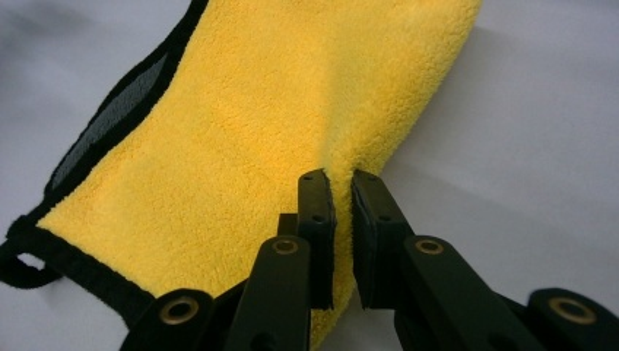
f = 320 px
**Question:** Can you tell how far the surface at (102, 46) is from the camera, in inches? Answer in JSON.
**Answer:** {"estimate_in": 8.9}

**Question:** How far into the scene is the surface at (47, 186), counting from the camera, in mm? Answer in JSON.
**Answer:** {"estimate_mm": 175}

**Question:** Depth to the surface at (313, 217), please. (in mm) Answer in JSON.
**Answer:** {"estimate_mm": 76}

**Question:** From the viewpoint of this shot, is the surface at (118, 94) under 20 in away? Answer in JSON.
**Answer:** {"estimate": true}

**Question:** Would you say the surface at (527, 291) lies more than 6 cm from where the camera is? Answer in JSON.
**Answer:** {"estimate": true}

